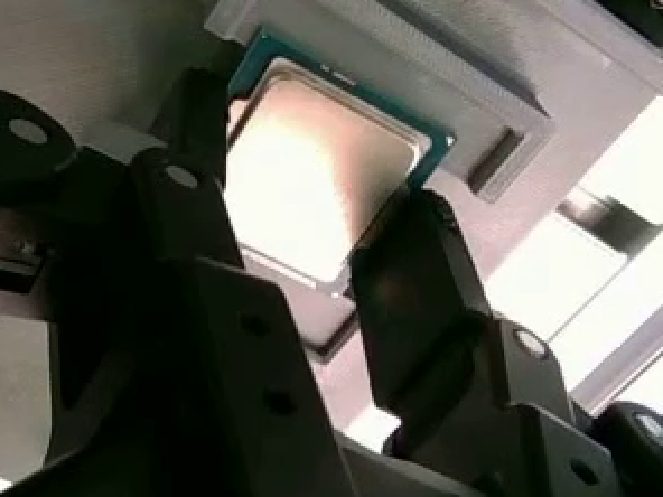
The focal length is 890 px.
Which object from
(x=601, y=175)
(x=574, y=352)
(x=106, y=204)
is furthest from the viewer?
(x=574, y=352)

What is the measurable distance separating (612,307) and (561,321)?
1.1 centimetres

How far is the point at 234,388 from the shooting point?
7.9 centimetres

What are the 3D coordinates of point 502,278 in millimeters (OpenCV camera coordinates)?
(34, 6, 184)

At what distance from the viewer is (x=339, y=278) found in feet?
0.52

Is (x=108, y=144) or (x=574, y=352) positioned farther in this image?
(x=574, y=352)

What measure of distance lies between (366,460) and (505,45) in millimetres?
88

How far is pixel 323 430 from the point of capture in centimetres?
8.1

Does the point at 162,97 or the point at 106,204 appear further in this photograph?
the point at 162,97

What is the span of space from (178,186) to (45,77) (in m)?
0.05

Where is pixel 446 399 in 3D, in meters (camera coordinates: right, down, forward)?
(0.015, 0.021, 0.123)

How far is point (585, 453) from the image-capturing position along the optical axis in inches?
3.89

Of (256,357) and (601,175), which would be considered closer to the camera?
(256,357)

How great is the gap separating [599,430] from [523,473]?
0.03 m

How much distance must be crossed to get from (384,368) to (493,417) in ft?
0.11

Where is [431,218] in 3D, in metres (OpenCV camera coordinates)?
(0.016, -0.005, 0.146)

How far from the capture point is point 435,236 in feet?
0.47

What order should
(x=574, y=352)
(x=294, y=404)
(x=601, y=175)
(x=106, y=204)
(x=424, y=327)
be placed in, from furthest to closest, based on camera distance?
(x=574, y=352)
(x=601, y=175)
(x=424, y=327)
(x=106, y=204)
(x=294, y=404)

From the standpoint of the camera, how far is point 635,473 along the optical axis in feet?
0.36

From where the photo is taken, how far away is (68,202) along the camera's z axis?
105mm

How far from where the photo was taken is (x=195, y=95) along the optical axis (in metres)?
0.14

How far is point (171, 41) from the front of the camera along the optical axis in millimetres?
146

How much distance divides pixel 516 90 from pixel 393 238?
0.03m
